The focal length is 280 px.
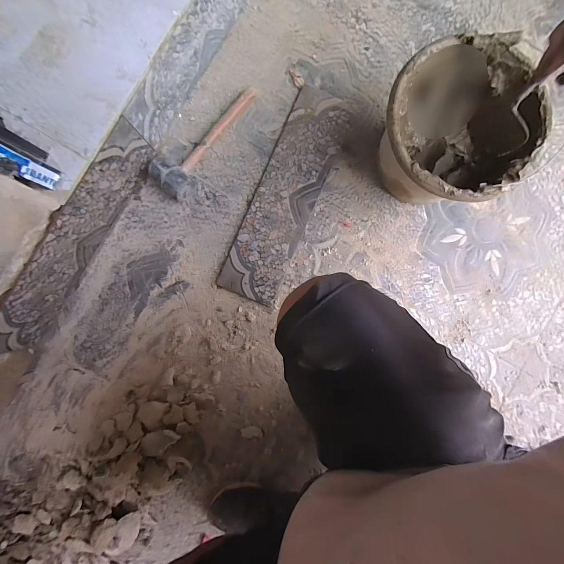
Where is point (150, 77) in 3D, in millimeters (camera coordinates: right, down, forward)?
(-235, -367, 503)

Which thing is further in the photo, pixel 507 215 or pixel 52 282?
pixel 507 215

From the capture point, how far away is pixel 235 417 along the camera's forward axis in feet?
2.054

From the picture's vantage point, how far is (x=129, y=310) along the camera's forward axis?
622 mm

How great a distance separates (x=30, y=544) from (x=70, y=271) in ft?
1.913

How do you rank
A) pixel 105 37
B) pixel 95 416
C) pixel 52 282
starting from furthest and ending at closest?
pixel 95 416, pixel 52 282, pixel 105 37

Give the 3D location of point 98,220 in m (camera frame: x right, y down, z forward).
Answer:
(-0.374, -0.126, 0.575)

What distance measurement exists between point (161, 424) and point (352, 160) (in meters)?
0.733

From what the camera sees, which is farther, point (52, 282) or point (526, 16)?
point (526, 16)

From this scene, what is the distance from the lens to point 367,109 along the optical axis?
2.103 ft

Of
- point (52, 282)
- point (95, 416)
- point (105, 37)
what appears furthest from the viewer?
point (95, 416)

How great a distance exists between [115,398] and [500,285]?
0.929 m

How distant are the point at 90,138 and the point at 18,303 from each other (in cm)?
31.6

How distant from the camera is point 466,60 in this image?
498 millimetres

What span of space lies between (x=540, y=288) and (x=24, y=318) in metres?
1.129

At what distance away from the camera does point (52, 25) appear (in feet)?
1.580

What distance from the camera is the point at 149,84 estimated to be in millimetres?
510

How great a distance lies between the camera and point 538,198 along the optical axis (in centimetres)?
65.7

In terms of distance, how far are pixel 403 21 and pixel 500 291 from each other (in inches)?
26.81

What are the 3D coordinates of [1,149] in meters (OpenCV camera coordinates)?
(-0.373, -0.177, 0.379)

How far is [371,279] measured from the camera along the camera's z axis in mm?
644

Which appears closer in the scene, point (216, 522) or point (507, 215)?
point (216, 522)

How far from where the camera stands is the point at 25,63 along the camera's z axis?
48.0cm
